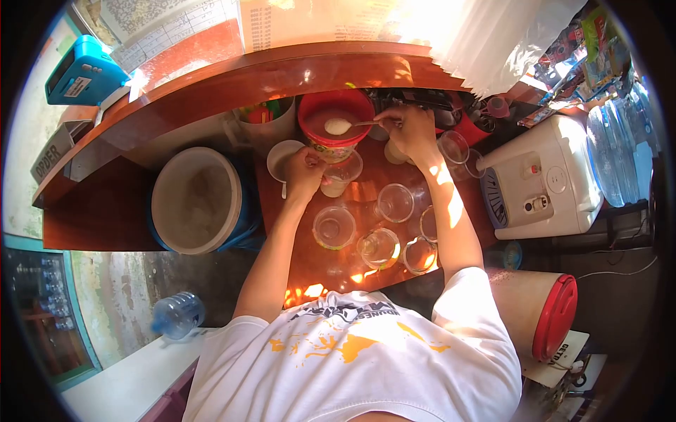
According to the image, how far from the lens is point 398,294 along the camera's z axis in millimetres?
1081

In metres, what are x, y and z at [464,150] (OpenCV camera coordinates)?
(0.346, -0.147, 0.495)

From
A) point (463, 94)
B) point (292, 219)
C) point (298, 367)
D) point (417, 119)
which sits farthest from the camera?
point (463, 94)

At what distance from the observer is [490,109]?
501mm

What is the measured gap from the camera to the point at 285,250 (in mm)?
342

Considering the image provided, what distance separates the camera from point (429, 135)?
295mm

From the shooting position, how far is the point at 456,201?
0.996ft

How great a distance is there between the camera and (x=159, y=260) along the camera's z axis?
1207 mm

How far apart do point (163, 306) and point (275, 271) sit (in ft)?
3.97

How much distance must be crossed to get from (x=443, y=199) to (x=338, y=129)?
23.4cm

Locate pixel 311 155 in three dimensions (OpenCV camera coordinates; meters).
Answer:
(-0.048, -0.098, 0.415)

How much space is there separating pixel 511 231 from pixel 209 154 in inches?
38.81

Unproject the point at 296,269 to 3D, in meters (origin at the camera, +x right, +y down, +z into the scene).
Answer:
(-0.100, 0.163, 0.529)

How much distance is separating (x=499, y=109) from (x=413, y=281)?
3.135ft

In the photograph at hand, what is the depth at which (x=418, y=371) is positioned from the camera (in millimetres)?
161

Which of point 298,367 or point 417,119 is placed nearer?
point 298,367

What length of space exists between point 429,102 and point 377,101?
11.6 cm

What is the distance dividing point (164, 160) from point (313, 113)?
19.01 inches

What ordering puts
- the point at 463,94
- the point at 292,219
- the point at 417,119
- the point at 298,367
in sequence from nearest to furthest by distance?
the point at 298,367 < the point at 417,119 < the point at 292,219 < the point at 463,94

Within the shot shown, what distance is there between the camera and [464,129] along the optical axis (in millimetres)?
529

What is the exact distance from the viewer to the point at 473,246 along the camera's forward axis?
306 mm

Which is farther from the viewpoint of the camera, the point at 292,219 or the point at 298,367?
the point at 292,219
